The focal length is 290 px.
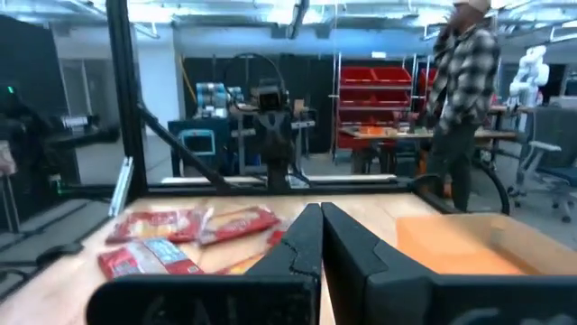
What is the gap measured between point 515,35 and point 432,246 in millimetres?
5802

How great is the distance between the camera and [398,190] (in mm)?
780

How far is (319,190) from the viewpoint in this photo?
2.525ft

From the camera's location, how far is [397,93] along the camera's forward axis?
13.155 ft

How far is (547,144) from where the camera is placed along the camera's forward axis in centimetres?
267.9

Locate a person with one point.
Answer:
[462,100]

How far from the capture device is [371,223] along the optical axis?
1.975 feet

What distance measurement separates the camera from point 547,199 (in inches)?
112.34

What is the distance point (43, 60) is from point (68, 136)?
280.1 cm

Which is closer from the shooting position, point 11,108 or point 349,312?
point 349,312

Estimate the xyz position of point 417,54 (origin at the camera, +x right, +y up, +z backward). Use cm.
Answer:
(205.7, 176.0, -465.0)

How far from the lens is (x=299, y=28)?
4633 mm

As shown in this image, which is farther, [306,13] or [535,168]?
[306,13]

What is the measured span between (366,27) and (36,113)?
4793 mm

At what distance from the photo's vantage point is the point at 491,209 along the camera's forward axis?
2.773 meters

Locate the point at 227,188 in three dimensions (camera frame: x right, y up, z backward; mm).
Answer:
(-161, -62, -753)

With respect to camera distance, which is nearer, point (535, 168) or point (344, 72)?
point (535, 168)

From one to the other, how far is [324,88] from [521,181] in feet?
8.892
